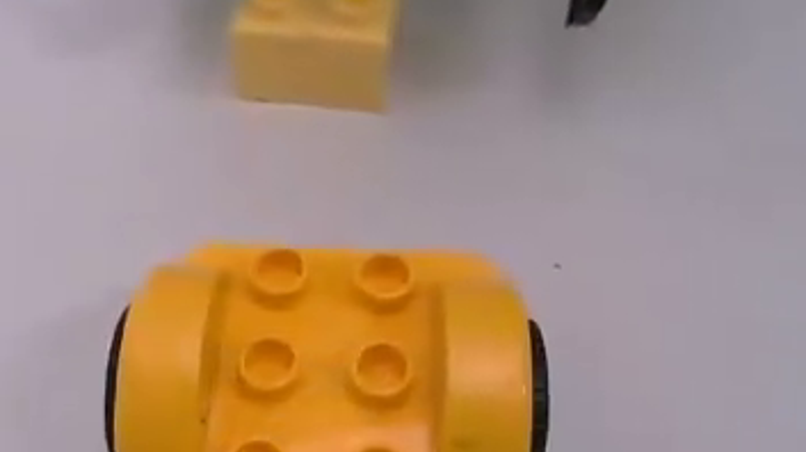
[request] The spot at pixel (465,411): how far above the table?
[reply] Measured up from the table, the spot at pixel (465,411) is at 3.1 cm.
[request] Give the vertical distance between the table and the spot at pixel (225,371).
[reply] Measured up from the table, the spot at pixel (225,371) is at 2.3 cm.
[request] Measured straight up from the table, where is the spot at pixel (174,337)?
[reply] The spot at pixel (174,337) is 3.2 cm above the table.
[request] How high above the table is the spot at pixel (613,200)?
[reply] The spot at pixel (613,200) is 0.0 cm above the table.
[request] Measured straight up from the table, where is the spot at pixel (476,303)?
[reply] Relative to the table, the height of the spot at pixel (476,303) is 3.2 cm.
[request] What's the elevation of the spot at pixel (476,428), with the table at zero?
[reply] Measured up from the table, the spot at pixel (476,428) is at 2.9 cm.
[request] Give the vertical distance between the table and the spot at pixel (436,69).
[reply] The spot at pixel (436,69) is 0.0 cm above the table.
